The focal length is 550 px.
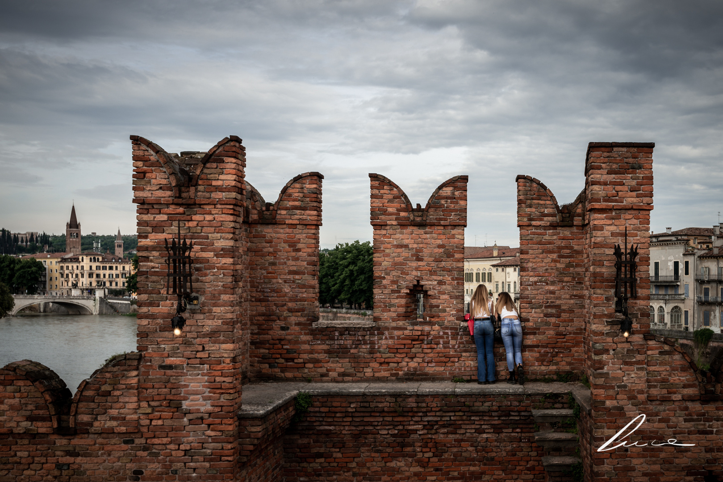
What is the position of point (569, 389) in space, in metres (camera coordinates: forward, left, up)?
(7.25, -2.76, -1.97)

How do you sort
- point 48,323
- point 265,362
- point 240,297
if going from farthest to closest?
point 48,323 → point 265,362 → point 240,297

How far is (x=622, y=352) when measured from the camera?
6500 mm

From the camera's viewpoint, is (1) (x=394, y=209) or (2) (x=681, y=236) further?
(2) (x=681, y=236)

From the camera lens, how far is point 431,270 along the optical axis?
7711mm

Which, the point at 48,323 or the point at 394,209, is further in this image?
the point at 48,323

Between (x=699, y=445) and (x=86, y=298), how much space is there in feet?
280

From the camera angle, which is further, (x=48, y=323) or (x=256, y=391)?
(x=48, y=323)

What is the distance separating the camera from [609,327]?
21.4 ft

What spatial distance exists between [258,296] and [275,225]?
1.05 metres

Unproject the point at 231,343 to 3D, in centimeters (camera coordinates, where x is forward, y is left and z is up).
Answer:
(608, 144, -114)

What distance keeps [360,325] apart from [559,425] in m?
2.92

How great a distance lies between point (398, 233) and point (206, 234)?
2.78m

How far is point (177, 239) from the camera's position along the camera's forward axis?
6.16 m

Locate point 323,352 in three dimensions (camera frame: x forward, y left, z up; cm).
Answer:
(777, 54, -158)

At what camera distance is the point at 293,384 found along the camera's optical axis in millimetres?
7648

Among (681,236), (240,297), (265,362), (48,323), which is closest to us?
(240,297)

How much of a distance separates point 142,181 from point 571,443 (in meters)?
6.18

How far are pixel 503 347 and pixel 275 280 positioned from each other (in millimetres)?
3385

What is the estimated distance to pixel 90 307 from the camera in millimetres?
79750

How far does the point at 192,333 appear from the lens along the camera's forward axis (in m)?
6.09

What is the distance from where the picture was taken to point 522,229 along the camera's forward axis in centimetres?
773

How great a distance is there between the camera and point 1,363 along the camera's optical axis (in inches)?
1416
